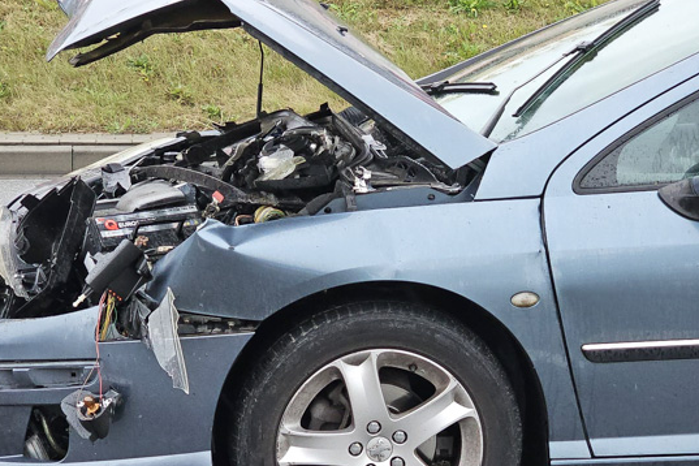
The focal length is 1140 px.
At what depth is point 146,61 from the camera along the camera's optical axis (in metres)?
9.82

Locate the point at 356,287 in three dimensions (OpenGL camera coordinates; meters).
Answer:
(0.02, -0.14, -2.93)

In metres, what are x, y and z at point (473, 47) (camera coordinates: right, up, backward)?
(1.09, 1.63, -10.16)

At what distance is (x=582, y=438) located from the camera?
9.72ft

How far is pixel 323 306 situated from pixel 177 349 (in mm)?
390

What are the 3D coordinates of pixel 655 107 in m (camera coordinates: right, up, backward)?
(0.79, 0.33, -3.00)

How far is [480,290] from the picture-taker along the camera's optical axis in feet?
9.44

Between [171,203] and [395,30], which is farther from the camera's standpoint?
[395,30]

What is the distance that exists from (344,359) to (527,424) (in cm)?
56

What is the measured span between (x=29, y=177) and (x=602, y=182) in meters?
6.33

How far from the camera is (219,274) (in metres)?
2.88

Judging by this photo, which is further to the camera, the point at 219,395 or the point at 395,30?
the point at 395,30

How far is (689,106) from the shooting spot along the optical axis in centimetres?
300

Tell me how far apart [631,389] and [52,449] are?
1528 millimetres

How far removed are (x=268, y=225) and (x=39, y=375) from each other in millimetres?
709

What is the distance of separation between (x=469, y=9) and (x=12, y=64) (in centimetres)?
411

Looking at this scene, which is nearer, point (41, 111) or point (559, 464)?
point (559, 464)

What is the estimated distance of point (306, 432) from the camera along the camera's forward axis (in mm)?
2948

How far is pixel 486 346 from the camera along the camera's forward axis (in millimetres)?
2979

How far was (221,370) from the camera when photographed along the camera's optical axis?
290 centimetres

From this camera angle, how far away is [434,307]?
2967 mm
